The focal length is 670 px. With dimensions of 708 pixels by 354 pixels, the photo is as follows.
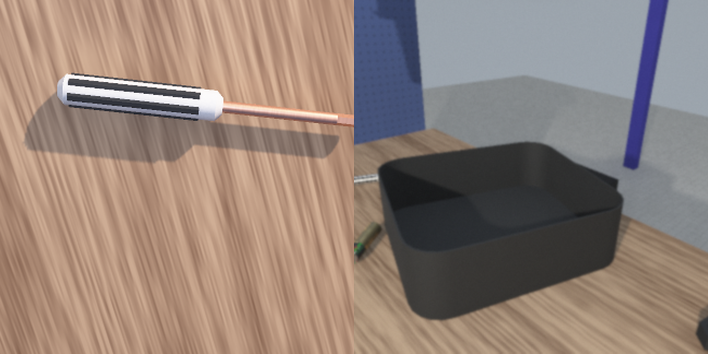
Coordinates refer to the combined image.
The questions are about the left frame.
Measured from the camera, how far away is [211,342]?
1.053 ft

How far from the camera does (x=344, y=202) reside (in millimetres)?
304

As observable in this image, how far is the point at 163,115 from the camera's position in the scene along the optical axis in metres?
0.292

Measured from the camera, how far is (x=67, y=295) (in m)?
0.321

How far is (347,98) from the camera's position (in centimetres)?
29.5

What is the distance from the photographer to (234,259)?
0.312 meters
